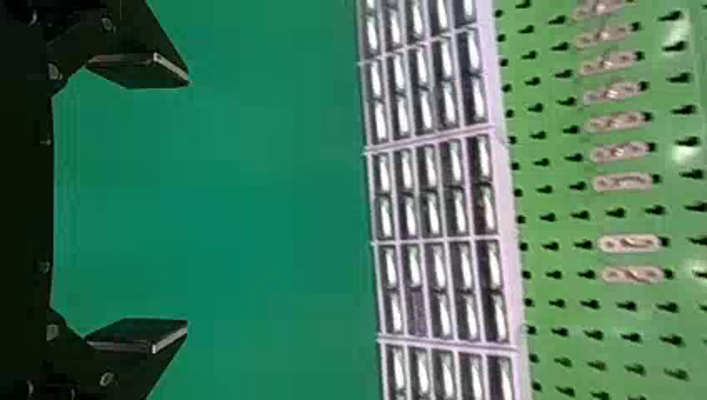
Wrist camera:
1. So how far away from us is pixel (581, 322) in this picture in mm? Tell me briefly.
I'd estimate 603mm.
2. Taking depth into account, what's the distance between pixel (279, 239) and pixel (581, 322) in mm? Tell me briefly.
Close to 525mm.
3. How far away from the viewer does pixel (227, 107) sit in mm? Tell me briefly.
397mm from the camera.
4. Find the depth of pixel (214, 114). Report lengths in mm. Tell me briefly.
Somewhere near 380mm.
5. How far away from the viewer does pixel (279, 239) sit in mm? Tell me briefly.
Roughly 451mm from the viewpoint.
